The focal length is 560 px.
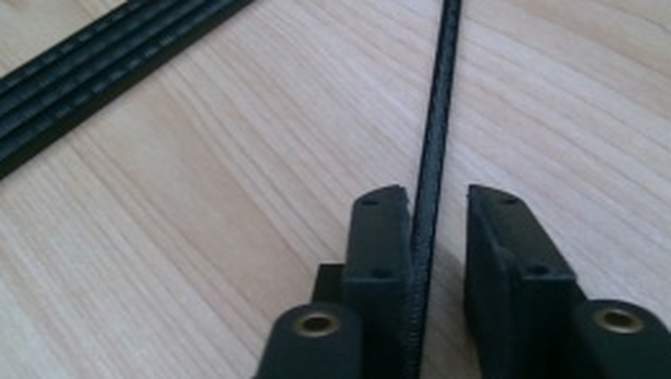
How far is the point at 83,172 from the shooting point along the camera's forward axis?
0.433 feet

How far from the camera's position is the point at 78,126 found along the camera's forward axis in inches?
5.45

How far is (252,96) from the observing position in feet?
0.45

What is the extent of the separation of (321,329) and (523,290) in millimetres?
25

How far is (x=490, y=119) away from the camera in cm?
12.6

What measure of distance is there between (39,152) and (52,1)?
4.9 cm

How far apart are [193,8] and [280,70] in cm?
3.0

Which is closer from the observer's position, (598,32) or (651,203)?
(651,203)

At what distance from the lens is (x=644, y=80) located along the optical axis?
12.6 centimetres

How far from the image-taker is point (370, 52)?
13.9 centimetres

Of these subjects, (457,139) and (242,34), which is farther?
(242,34)

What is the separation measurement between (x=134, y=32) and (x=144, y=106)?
2.2 centimetres

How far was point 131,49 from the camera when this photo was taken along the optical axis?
14.4cm

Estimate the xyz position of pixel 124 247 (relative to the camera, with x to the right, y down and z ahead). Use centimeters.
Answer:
(-4.4, 1.2, 12.2)

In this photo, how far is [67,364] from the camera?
0.11 m

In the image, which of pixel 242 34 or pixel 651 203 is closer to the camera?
pixel 651 203

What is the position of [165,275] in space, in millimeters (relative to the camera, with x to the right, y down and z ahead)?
(-35, 18, 118)

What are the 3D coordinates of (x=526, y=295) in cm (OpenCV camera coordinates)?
(2.4, 1.3, 6.7)

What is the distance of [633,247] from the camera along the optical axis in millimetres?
108

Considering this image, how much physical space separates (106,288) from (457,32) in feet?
0.33

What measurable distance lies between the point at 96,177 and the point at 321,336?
86 mm
